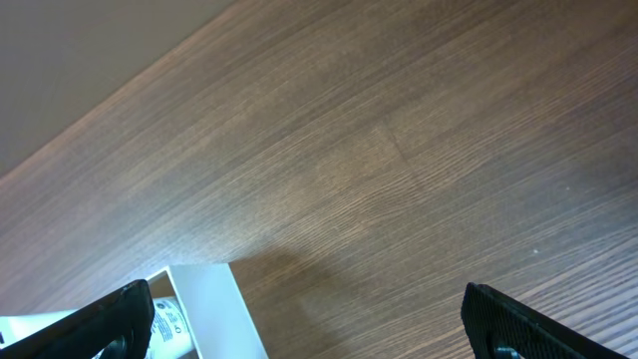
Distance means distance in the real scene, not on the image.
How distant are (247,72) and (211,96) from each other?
2.38 inches

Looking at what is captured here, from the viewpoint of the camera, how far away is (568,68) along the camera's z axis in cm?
33.0

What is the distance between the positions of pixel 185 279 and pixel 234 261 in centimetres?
8.5

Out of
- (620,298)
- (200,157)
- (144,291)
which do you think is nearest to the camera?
(144,291)

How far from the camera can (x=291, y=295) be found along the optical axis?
0.356 m

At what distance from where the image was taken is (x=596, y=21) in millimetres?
332

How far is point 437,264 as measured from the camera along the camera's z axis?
1.059ft

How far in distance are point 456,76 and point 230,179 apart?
0.293 metres

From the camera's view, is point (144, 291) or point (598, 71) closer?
point (144, 291)

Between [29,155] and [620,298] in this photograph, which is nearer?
[620,298]

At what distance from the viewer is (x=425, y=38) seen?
1.248 ft

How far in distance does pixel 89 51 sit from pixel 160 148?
157 millimetres

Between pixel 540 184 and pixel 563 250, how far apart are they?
0.208 feet

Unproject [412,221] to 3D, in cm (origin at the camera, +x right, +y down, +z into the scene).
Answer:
(10.1, 4.5, 33.8)

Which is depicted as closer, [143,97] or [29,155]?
[143,97]

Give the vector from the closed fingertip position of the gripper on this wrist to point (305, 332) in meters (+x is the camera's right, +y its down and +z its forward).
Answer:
(-0.011, 0.129, 0.248)

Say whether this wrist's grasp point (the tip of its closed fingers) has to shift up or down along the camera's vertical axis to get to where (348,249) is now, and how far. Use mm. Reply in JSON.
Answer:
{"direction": "down", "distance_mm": 42}

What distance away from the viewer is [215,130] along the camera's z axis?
0.433 m

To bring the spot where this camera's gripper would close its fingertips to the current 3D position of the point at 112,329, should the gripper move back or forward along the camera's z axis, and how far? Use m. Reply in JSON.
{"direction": "back", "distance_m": 0.020}

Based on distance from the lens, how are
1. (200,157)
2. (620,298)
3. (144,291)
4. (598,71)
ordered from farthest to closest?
(200,157)
(598,71)
(620,298)
(144,291)

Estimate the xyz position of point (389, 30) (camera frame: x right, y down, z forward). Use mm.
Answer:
(90, -182, 395)

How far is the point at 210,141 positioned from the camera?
432 mm

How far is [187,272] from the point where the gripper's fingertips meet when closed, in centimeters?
25.3

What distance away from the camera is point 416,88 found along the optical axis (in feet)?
1.213

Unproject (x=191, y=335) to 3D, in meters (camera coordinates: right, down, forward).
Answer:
(-0.105, 0.132, 0.271)

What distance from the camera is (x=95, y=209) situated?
0.460 meters

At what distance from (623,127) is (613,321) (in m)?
0.178
